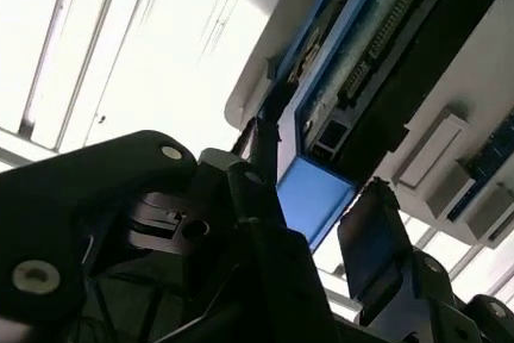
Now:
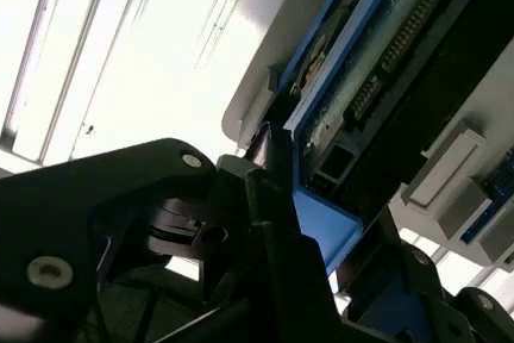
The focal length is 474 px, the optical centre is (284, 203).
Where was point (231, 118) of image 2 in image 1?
[233, 107]
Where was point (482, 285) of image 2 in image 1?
[470, 265]
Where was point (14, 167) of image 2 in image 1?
[33, 154]
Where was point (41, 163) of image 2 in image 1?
[56, 152]
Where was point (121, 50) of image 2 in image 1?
[132, 45]
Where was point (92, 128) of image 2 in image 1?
[104, 118]
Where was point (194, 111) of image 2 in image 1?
[199, 101]
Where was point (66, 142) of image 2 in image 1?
[80, 131]
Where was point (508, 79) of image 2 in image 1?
[488, 67]
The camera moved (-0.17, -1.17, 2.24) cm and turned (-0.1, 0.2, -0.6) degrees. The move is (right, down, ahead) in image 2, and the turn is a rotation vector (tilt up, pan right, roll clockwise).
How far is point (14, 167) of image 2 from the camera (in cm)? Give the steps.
In image 1: (33, 154)
Lens distortion: small
Corrected for the turn = (33, 154) rotated by (0.1, -0.2, 0.6) degrees = (31, 150)
Shift in x = 31 - 14 = 17 px
Pixels from centre = 31 - 284 = -253 px
Depth = (focal length · move right - pixels from centre · move ahead) / shift = (474 · (-0.17) - (-253) · 2.24) / 17 = (-80.58 - (-566.72)) / 17 = 486.14 / 17 = 28.6 cm
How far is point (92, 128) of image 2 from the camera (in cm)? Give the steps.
In image 1: (104, 118)
Lens distortion: small
Corrected for the turn = (104, 118) rotated by (0.1, -0.2, 0.6) degrees = (103, 115)
Shift in y = 115 - 128 = -13 px
Pixels from centre = 115 - 203 = -88 px
Depth = (focal length · move down - pixels from centre · move ahead) / shift = (474 · (-1.17) - (-88) · 2.24) / (-13) = (-554.58 - (-197.12)) / (-13) = -357.46 / (-13) = 27.5 cm
